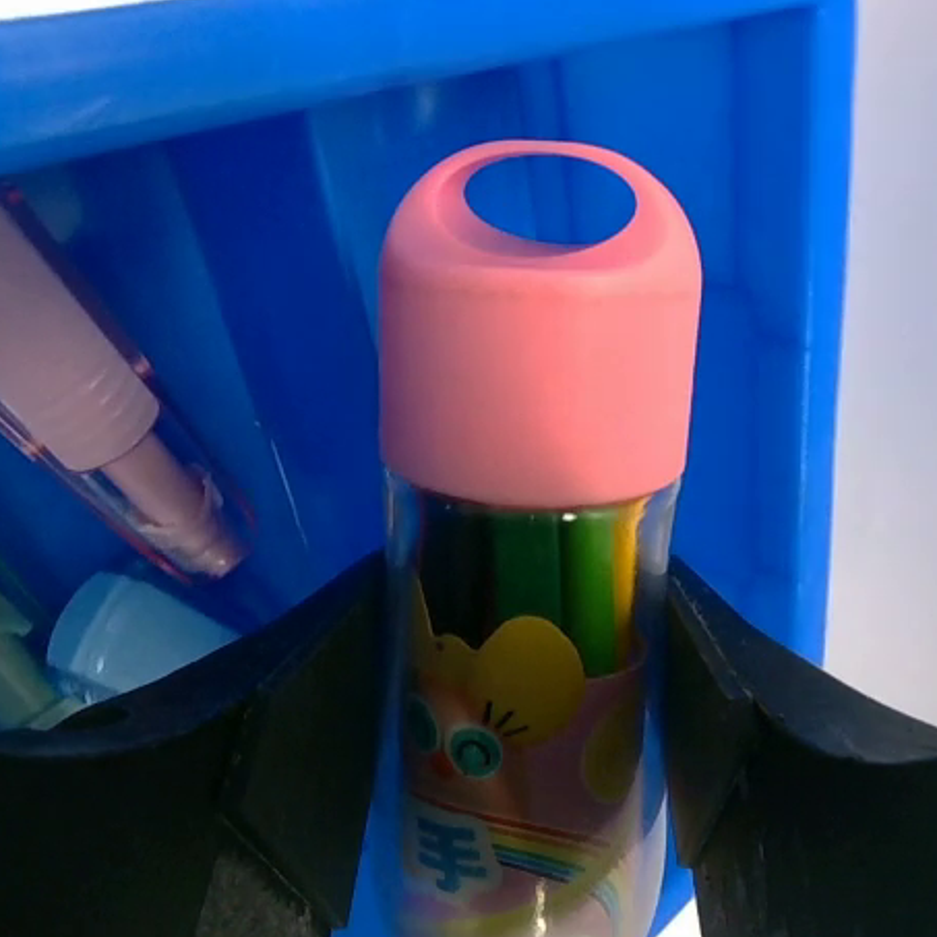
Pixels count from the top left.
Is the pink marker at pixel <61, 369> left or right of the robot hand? Left
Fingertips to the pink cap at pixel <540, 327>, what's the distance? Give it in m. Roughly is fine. About 0.07 m
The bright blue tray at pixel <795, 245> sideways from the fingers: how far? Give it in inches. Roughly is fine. Right 2 in
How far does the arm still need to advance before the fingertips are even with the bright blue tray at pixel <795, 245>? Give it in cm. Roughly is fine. About 4 cm
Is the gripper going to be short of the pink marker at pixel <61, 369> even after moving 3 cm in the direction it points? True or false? False
